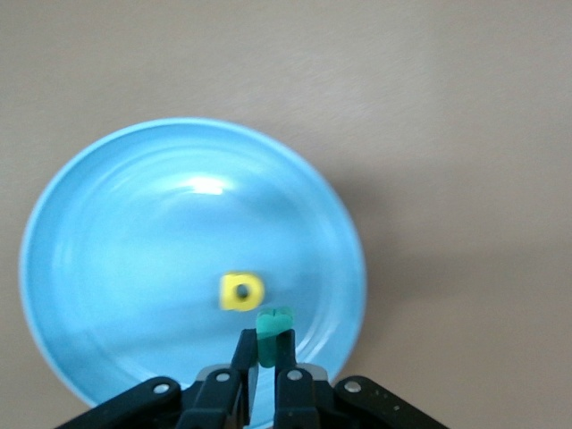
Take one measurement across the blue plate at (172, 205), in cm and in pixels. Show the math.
True size ~ 19.2 cm
Edges: (20, 274), (356, 235)
Size in pixels = sqrt((356 - 20)**2 + (274 - 235)**2) = 338 px
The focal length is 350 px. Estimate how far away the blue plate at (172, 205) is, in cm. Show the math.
Depth = focal length * true size / size in pixels = 350 * 19.2 / 338 = 19.9 cm
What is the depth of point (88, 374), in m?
0.216
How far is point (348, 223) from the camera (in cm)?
19.7
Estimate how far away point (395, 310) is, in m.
0.231
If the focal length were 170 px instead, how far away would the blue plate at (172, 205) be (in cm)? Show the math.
Depth = focal length * true size / size in pixels = 170 * 19.2 / 338 = 9.7 cm
